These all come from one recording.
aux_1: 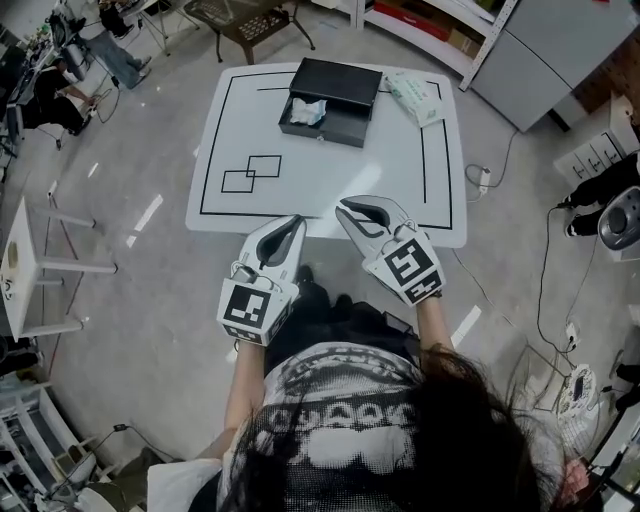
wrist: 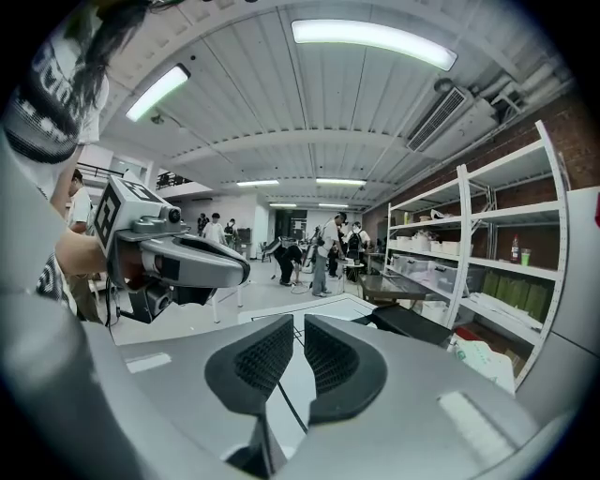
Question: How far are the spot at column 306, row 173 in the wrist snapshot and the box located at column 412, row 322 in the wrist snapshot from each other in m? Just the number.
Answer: 4.24

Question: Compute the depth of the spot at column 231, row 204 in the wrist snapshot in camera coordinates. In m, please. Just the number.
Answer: 5.08

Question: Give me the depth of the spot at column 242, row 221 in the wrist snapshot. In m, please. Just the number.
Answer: 5.08

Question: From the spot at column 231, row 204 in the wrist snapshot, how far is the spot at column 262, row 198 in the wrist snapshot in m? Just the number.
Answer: 1.23

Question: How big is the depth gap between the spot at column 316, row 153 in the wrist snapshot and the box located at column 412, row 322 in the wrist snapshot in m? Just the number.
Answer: 2.49

